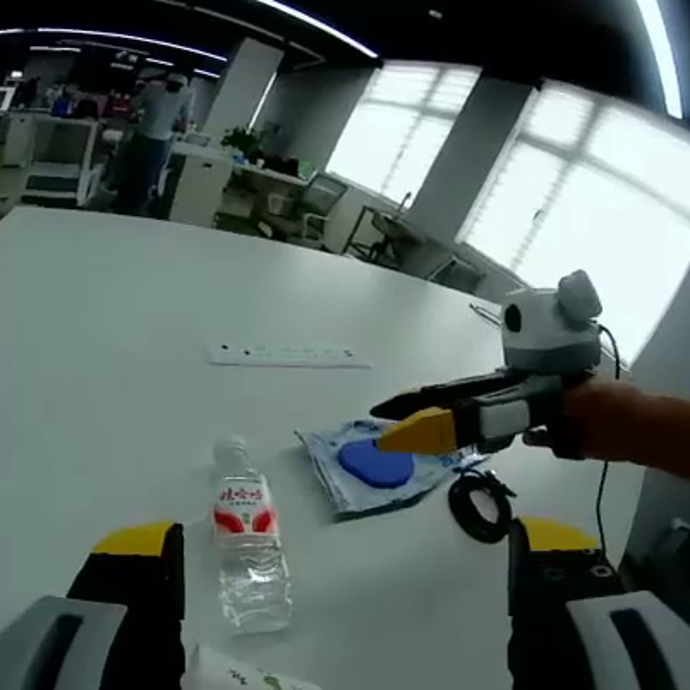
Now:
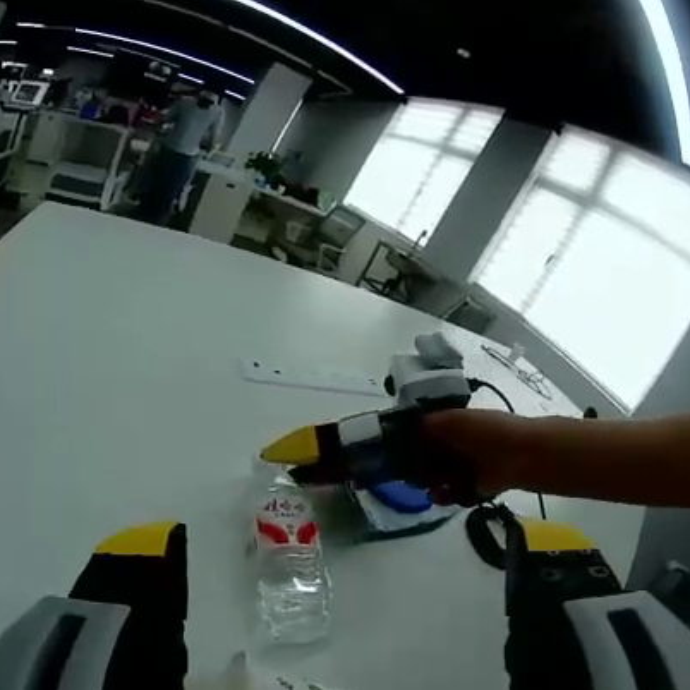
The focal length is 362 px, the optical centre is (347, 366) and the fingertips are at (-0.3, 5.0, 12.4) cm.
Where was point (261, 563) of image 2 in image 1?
[221, 553]
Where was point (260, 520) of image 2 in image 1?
[216, 511]
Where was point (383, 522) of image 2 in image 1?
[355, 501]
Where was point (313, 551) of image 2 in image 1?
[269, 540]
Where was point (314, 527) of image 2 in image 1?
[270, 514]
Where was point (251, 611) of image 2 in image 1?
[213, 602]
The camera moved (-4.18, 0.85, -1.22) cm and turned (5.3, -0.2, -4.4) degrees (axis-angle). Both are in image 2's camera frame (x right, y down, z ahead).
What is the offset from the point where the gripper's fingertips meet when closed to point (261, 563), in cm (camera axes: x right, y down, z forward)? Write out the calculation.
Match in image 1: (221, 553)
Lens distortion: too large to triangulate
Depth by eye ≈ 22.5 cm
Right of the camera ≈ -6.1 cm
Down from the camera ≈ 14.0 cm
From the fingertips = (right, down, depth) - fingertips = (-6.1, 14.0, 22.5) - (-0.3, 5.0, 12.4) = (-5.8, 9.0, 10.1) cm
Would closing now pinch that exact spot? no
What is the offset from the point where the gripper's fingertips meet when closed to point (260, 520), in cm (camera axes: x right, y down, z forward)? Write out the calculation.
Match in image 1: (216, 511)
Lens distortion: too large to triangulate
Depth by eye ≈ 24.7 cm
Right of the camera ≈ -6.5 cm
Down from the camera ≈ 11.5 cm
From the fingertips = (right, down, depth) - fingertips = (-6.5, 11.5, 24.7) - (-0.3, 5.0, 12.4) = (-6.2, 6.5, 12.3) cm
Would closing now pinch that exact spot? no
